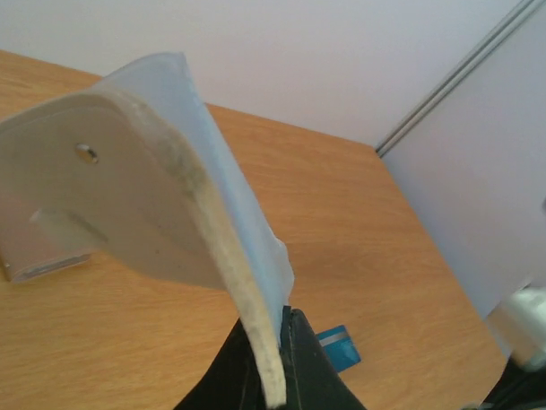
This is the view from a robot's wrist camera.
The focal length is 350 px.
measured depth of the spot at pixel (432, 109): 879 mm
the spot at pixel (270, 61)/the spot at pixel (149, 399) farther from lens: The spot at pixel (270, 61)
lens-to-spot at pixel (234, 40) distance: 592 mm
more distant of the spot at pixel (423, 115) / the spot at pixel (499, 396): The spot at pixel (423, 115)
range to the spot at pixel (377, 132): 931 mm
